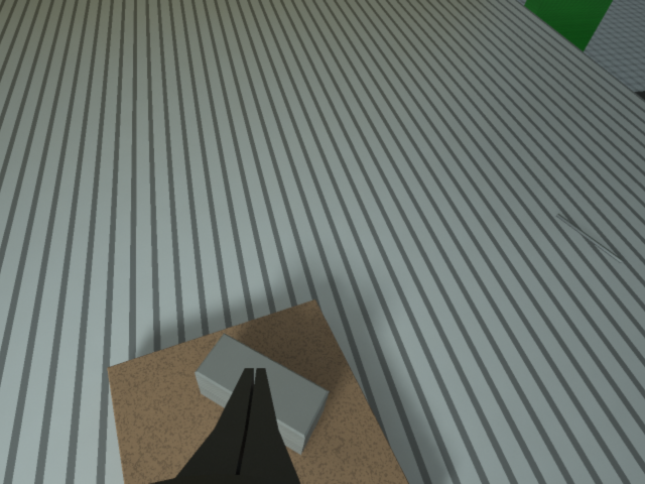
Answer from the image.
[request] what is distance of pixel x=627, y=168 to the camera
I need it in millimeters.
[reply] 560mm
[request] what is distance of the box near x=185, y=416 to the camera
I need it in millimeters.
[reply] 287mm
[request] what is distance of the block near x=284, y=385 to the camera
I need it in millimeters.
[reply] 270mm
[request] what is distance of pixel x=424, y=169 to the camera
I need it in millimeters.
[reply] 524mm
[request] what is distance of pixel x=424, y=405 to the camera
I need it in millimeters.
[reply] 343mm
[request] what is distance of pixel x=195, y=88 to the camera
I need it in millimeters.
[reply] 592mm
